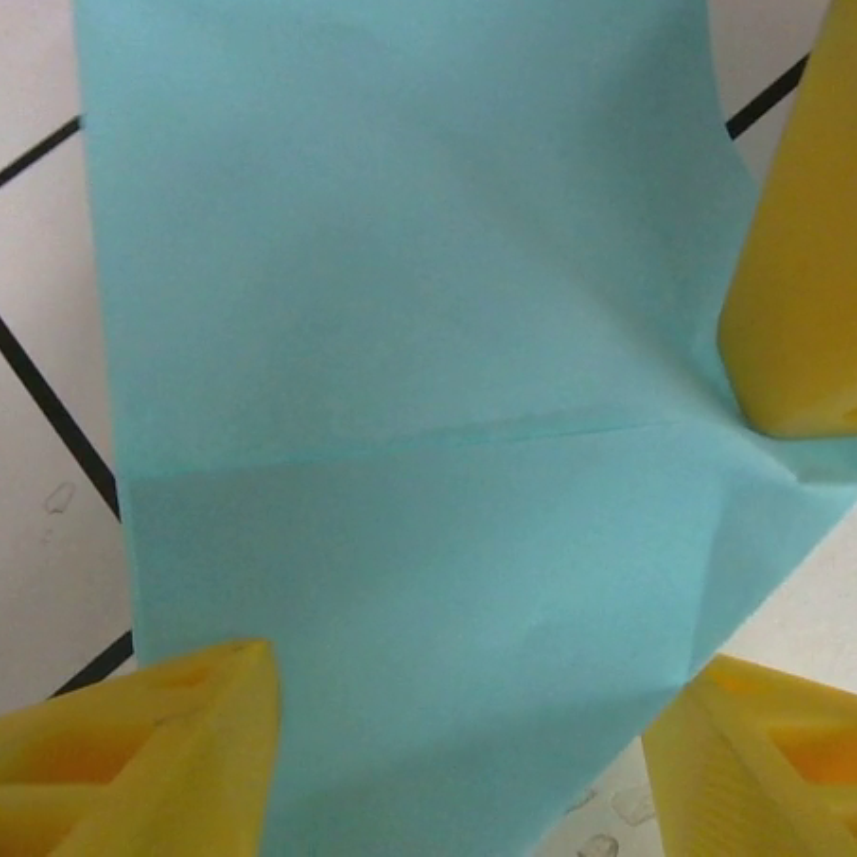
The distance from the fingertips to the paper at column 420, row 195 is 3.3 inches.
